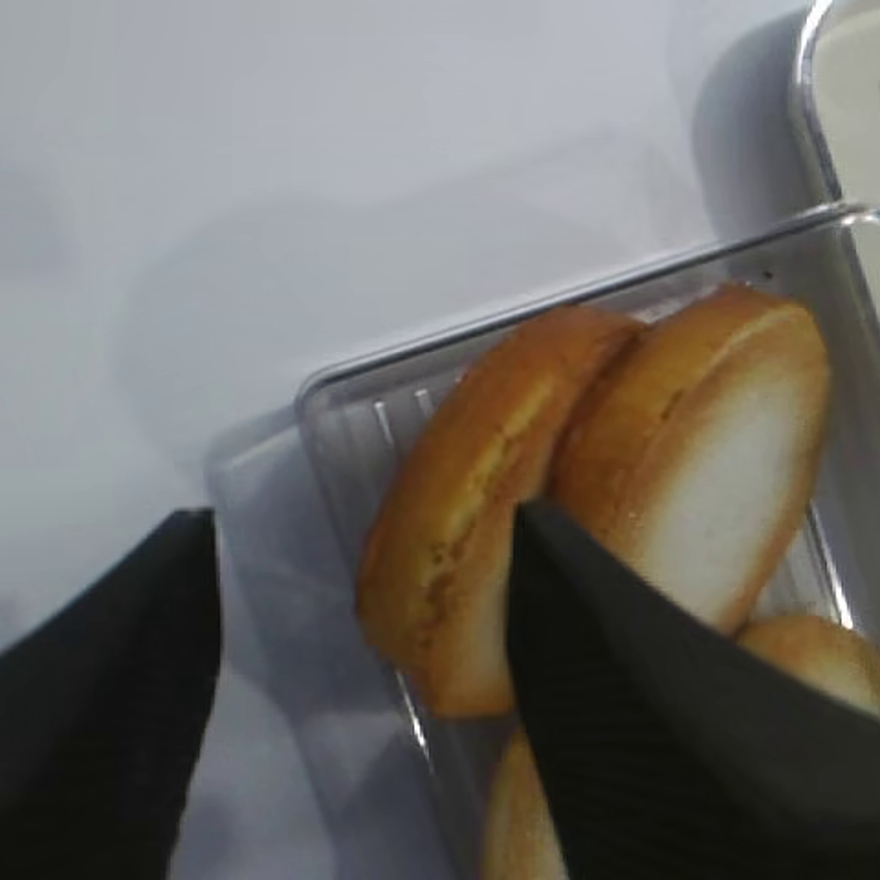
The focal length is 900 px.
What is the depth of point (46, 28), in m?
0.235
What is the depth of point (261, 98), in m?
0.237
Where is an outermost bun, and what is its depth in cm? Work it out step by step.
Location: (433, 567)
Edge pixels: (417, 687), (545, 315)
Size in pixels = √((545 − 417)² + (687 − 315)²) = 393 px
Real size ≈ 8.4 cm
Distance from the camera = focal length × real size / size in pixels = 900 × 8.4 / 393 = 19.2 cm
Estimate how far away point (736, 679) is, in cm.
7.5
